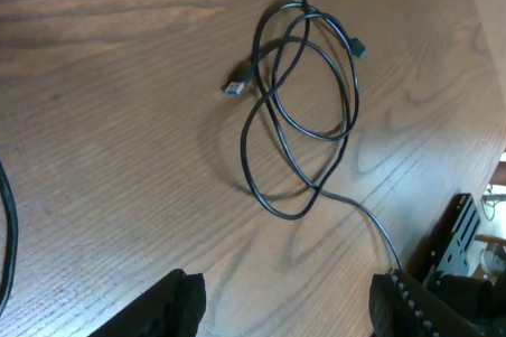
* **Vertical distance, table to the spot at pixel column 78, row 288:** 0.0 centimetres.
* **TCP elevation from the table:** 18.6 centimetres.
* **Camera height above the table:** 25.9 centimetres.
